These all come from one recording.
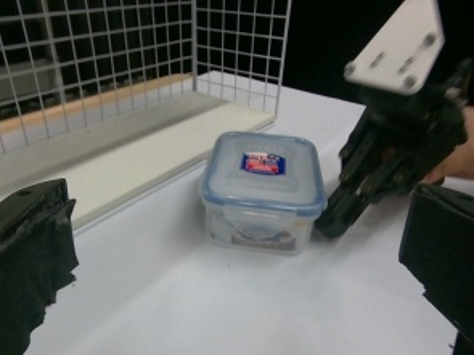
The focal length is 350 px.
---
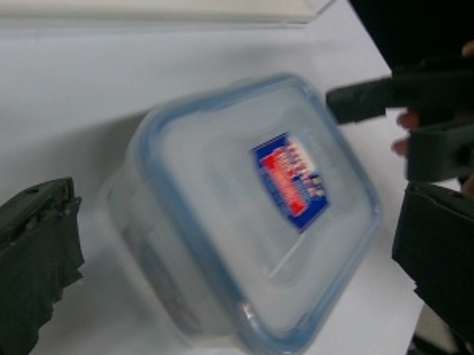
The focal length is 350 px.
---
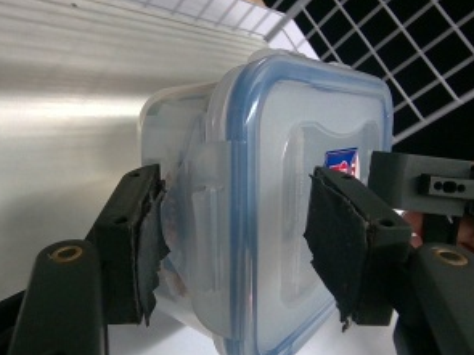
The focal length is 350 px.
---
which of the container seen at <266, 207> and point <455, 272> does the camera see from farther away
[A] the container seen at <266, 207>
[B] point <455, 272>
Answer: [A] the container seen at <266, 207>
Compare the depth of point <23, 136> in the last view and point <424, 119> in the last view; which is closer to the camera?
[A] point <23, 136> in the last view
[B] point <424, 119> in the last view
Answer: [A] point <23, 136> in the last view
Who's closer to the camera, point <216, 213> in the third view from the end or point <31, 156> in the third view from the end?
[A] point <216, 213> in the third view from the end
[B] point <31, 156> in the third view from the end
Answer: [A] point <216, 213> in the third view from the end
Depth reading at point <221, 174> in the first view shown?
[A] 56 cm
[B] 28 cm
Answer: [B] 28 cm
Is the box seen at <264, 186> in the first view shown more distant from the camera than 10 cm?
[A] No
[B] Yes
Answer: [B] Yes
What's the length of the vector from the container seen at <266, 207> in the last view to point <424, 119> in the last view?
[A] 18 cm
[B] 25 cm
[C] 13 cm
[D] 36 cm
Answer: [B] 25 cm
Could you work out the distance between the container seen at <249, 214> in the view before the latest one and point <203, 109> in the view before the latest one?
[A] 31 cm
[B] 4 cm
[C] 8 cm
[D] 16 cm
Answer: [B] 4 cm
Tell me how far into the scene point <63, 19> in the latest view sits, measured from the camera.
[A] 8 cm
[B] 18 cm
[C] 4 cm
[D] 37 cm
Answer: [B] 18 cm
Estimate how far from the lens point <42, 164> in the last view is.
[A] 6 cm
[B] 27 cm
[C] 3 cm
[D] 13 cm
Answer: [D] 13 cm
